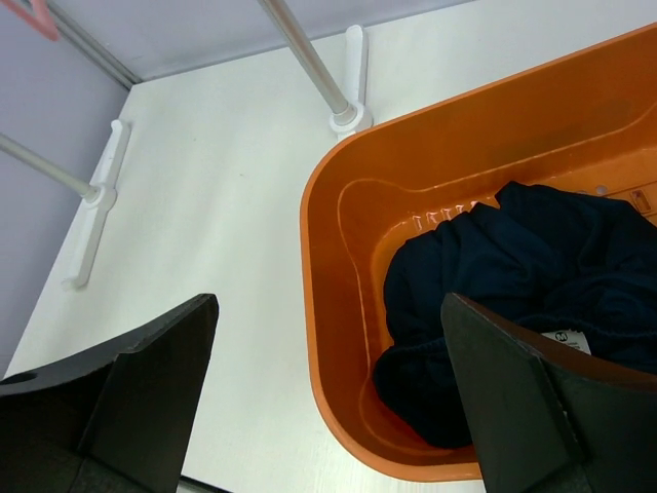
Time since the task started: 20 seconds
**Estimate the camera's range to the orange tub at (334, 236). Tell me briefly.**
Depth: 38.0 cm.

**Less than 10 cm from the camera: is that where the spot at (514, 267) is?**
no

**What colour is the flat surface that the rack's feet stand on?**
The surface is white.

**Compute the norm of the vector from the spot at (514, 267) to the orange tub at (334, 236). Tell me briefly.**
approx 15.9 cm

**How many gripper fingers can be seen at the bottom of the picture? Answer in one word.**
Two

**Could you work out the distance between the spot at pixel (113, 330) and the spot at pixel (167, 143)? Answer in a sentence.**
That's roughly 35.9 cm.

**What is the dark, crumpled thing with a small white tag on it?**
It is a piece of fabric or clothing.

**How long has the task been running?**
20 seconds

